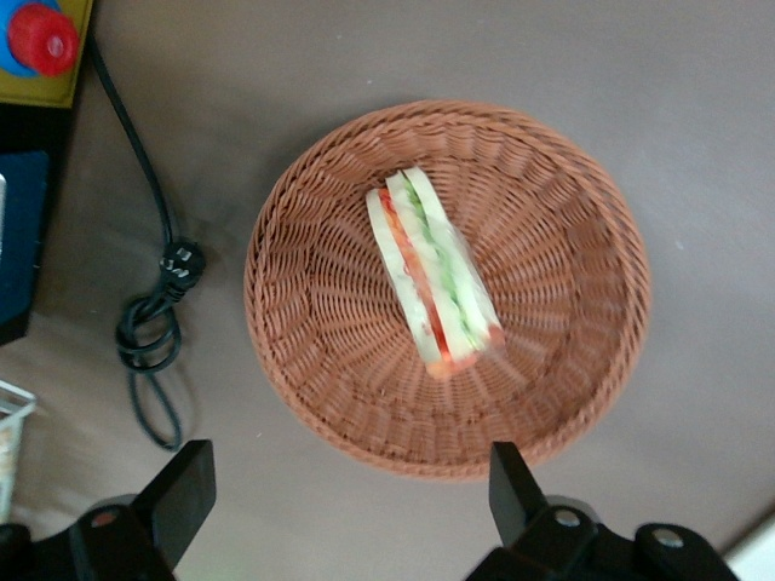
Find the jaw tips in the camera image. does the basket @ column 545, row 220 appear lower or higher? The basket @ column 545, row 220 is higher in the camera image.
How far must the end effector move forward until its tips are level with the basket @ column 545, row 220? About 7.9 inches.
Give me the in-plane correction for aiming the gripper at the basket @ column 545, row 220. Roughly 5.1 inches right and 3.0 inches up.
